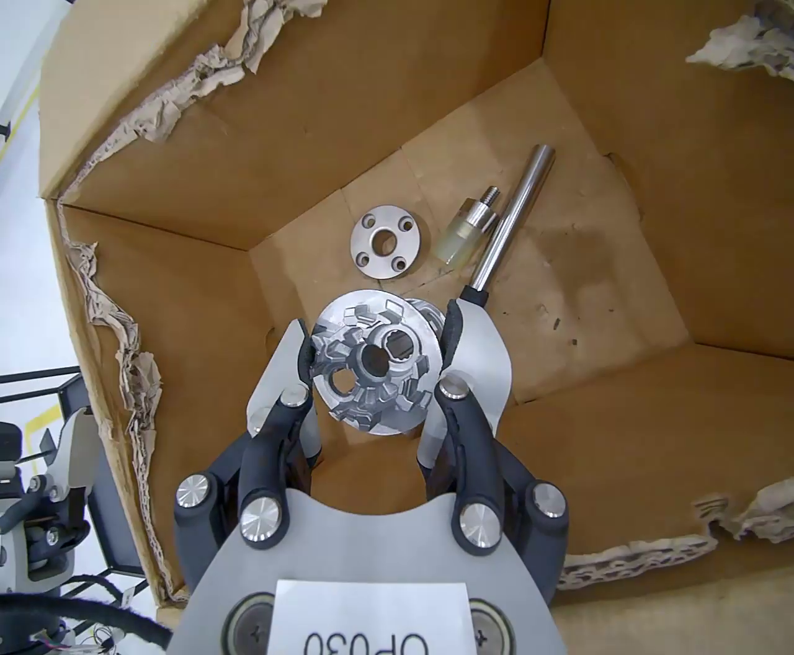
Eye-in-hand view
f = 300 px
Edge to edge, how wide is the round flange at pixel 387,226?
5.5 cm

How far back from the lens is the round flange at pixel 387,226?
22.9 cm

